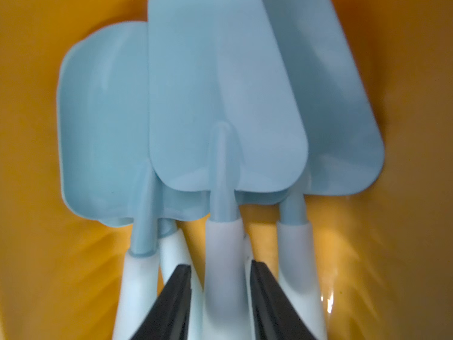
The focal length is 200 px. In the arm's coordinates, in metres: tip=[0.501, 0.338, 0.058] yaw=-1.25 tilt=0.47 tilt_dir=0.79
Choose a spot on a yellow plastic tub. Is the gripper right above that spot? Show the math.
Yellow plastic tub: at (50, 267)
Going straight down, the gripper lands at: (214, 276)
Error right in the picture ≈ -0.072 m
Error up in the picture ≈ 0.004 m
Picture right, in the arm's axes = (cos(yaw), sin(yaw)) = (cos(-1.25), sin(-1.25)) = (0.315, -0.949)
Picture up, in the arm's axes = (-sin(yaw), cos(yaw)) = (0.949, 0.315)
Move = error right × picture right + error up × picture up = -0.072 × (0.315, -0.949) + 0.004 × (0.949, 0.315) = (-0.019, 0.070) m
Target = tip + move = (0.501, 0.338) + (-0.019, 0.070) = (0.482, 0.408) m
Length of the move = √((-0.019)² + 0.070²) = 0.073 m
Lined up (within 0.02 m)? 0.073 ≥ 0.02, so no
